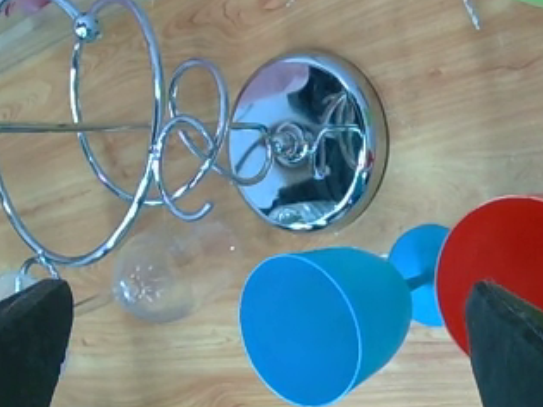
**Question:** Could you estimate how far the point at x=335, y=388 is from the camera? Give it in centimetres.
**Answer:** 36.3 cm

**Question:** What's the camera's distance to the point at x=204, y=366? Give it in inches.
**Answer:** 25.5 in

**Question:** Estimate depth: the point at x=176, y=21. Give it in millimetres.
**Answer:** 630 mm

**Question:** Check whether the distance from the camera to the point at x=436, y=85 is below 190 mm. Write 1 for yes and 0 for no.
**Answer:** 0

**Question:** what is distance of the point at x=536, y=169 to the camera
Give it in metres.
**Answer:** 0.437 m

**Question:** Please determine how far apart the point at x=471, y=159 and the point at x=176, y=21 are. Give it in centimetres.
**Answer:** 31.4 cm

